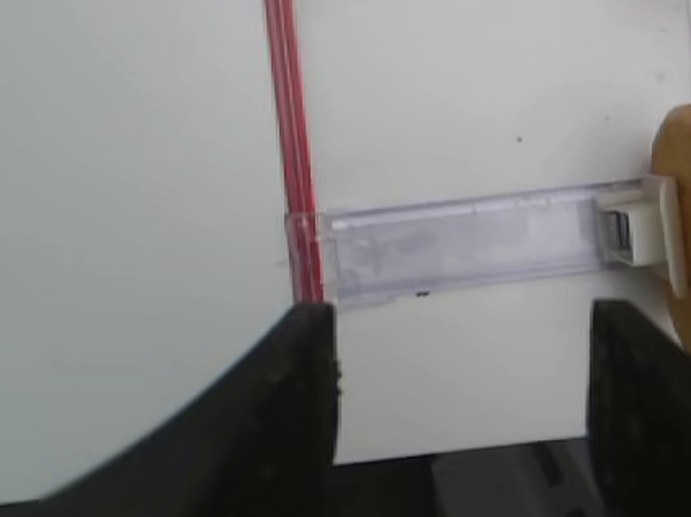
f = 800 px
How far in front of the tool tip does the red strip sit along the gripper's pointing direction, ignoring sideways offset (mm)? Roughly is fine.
173

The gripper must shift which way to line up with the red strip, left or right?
left

